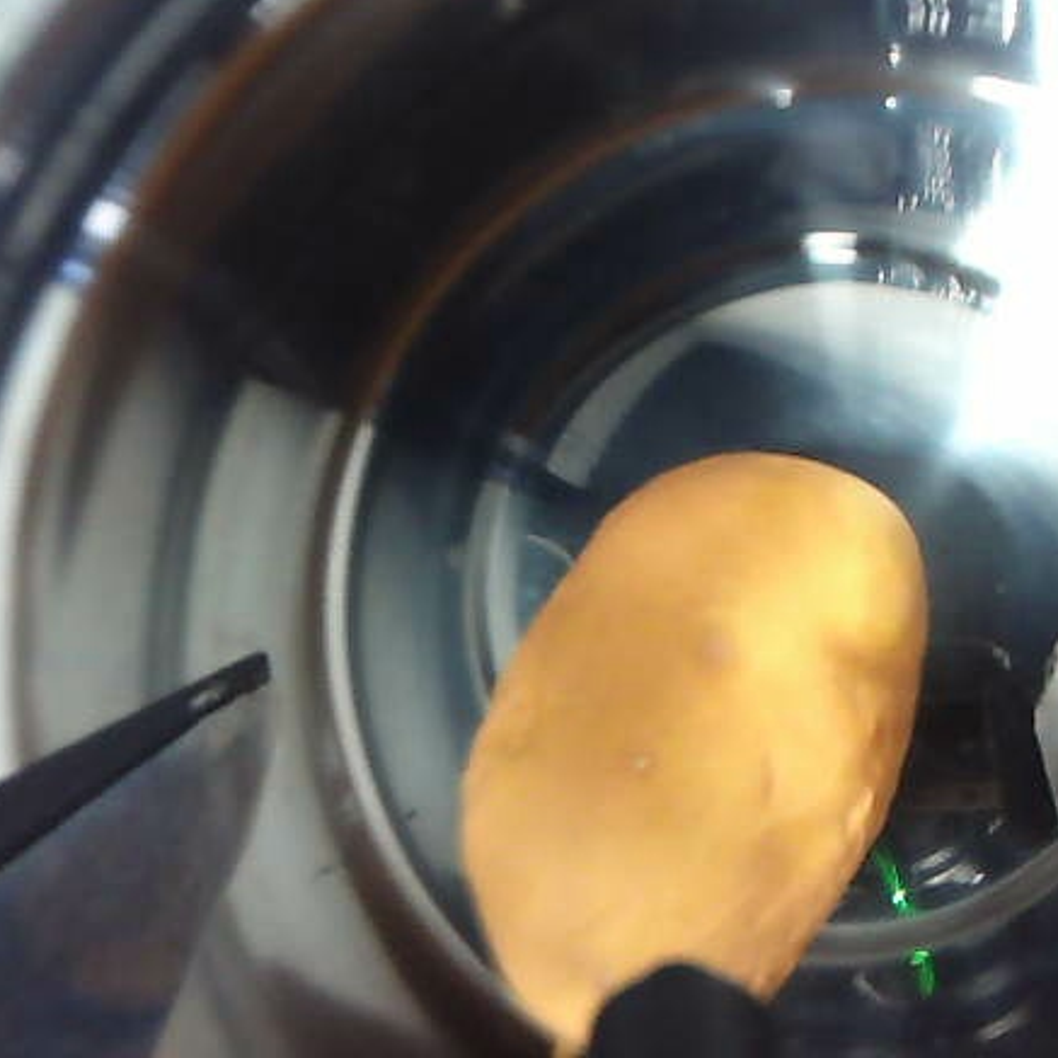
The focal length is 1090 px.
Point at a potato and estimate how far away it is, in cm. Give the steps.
Position in the image: (705, 720)
Edges: (505, 672), (873, 844)
Span in pixels = √((873 − 505)² + (844 − 672)²) = 406 px
Physical span ≈ 5.6 cm
Depth = focal length × physical span ÷ span in pixels = 1090 × 5.6 ÷ 406 = 15.0 cm
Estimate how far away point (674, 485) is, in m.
0.15
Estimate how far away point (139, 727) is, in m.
0.11
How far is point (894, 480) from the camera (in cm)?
21.5
